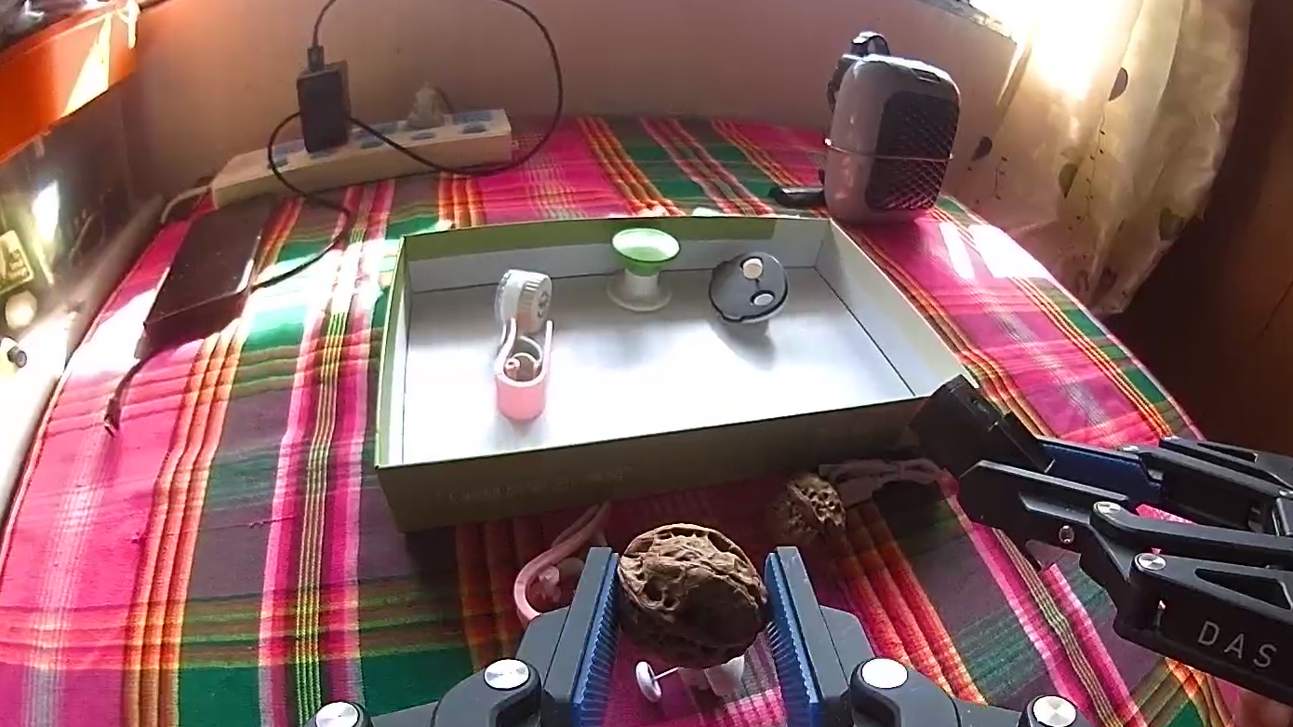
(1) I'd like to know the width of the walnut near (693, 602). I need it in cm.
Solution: about 2.8 cm
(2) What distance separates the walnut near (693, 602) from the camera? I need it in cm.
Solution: about 10.2 cm
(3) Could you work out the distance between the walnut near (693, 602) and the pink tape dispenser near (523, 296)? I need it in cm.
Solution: about 17.7 cm
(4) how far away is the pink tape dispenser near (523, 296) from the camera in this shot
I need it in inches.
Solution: about 9.4 in
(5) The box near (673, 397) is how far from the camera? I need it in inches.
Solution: about 9.6 in
